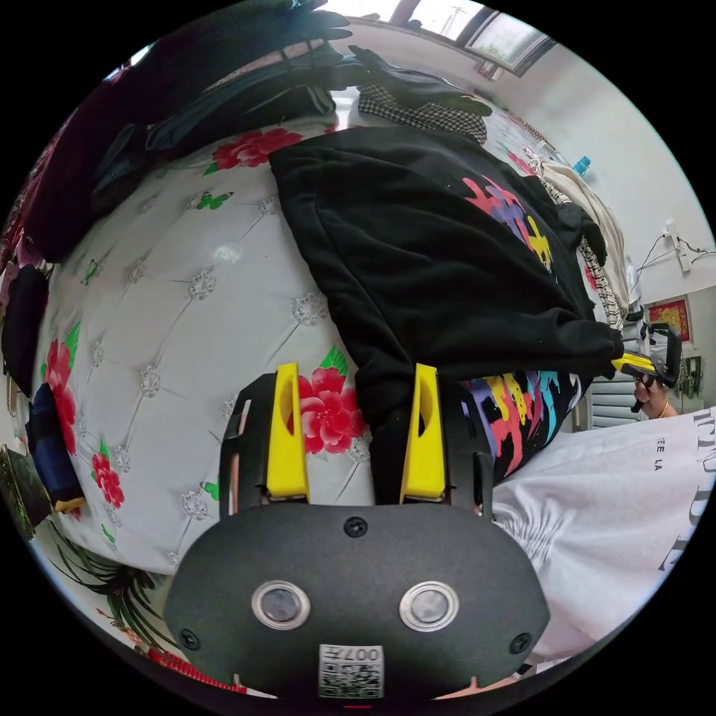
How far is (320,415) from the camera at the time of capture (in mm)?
215

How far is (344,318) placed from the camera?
211mm

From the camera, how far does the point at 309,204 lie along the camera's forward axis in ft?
0.650

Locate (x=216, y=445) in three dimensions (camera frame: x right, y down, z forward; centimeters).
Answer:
(-16.0, 9.1, 19.0)

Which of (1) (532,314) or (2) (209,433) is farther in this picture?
(1) (532,314)

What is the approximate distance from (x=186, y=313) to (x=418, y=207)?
31.7cm

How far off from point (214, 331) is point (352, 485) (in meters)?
0.231

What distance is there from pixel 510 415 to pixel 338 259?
28.1 centimetres

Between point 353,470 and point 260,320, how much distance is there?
193mm

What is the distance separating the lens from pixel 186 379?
191mm

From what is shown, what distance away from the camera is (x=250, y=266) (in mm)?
215

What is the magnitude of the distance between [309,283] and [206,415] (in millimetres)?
191

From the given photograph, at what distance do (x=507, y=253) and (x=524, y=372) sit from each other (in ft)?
0.576

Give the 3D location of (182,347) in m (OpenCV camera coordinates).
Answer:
(-0.209, -0.018, 0.192)

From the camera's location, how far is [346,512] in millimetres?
50

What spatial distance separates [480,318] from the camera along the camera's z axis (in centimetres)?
22.7

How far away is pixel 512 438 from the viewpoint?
226 mm

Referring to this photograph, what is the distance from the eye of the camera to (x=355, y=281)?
0.201 metres

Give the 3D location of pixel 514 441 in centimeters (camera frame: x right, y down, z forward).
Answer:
(20.8, 10.6, 22.8)
